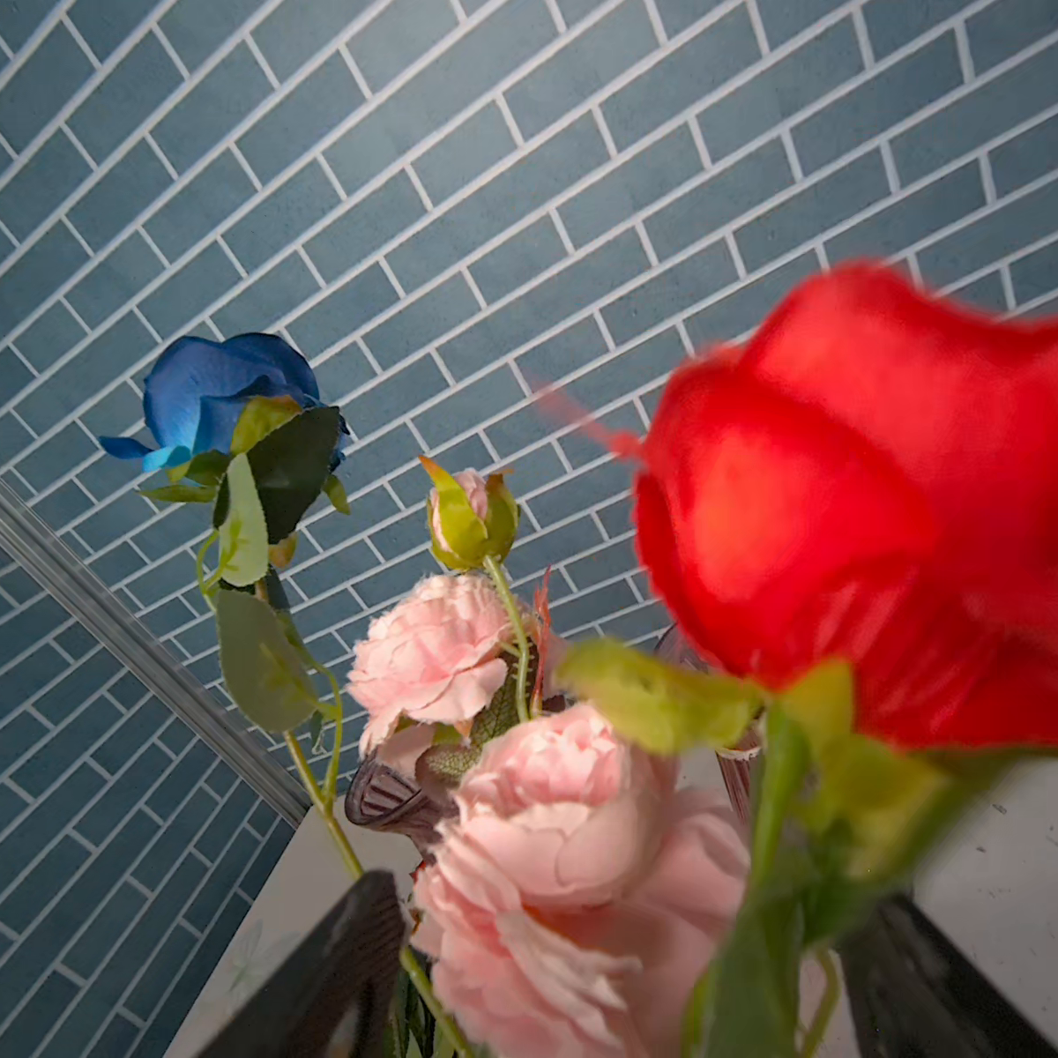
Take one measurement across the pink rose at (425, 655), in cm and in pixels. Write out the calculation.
True size ≈ 4.1 cm
Edges: (407, 596), (447, 723)
Size in the image = √((447 − 407)² + (723 − 596)²) = 133 px
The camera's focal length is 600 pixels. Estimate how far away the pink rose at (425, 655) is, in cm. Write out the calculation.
Depth = focal length × true size ÷ size in the image = 600 × 4.1 ÷ 133 = 18.5 cm
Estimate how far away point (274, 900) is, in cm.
73.7
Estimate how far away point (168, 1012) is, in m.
0.68
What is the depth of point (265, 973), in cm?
64.4
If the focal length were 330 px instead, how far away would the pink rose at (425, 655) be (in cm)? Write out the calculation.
Depth = focal length × true size ÷ size in the image = 330 × 4.1 ÷ 133 = 10.2 cm
